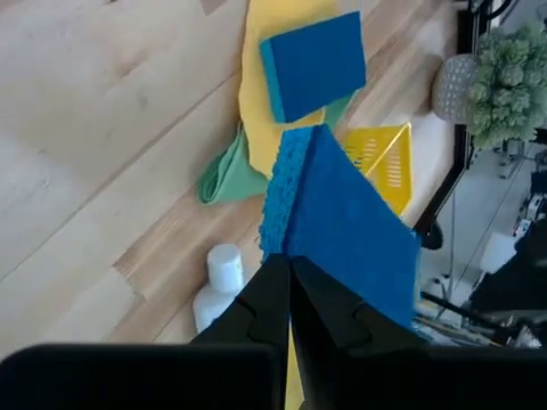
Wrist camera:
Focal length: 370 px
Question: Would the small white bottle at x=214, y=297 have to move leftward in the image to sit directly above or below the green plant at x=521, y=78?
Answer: no

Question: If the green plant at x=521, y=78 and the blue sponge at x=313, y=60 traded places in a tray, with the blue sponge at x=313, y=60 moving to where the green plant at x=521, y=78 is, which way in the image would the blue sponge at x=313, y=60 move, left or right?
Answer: right

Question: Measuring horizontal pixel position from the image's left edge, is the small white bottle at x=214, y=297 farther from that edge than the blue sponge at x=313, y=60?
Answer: no

